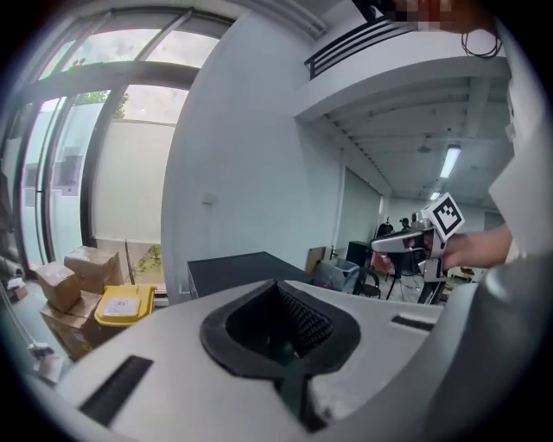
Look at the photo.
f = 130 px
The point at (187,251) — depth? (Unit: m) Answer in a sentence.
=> From the viewpoint of this photo, the point at (187,251) is 0.993 m away.
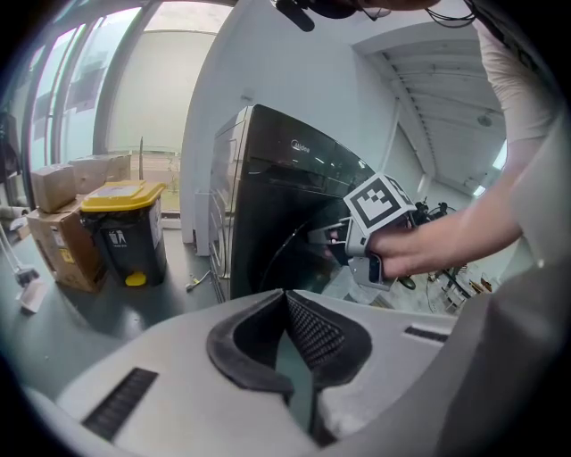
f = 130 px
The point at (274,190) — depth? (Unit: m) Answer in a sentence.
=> From the viewpoint of this photo, the point at (274,190) is 0.271 m away.
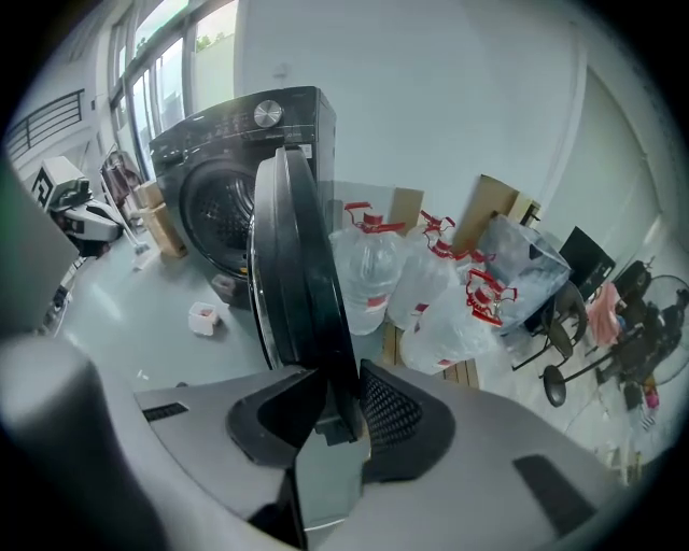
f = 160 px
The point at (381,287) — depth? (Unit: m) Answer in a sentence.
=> From the viewpoint of this photo, the point at (381,287) is 0.556 m away.
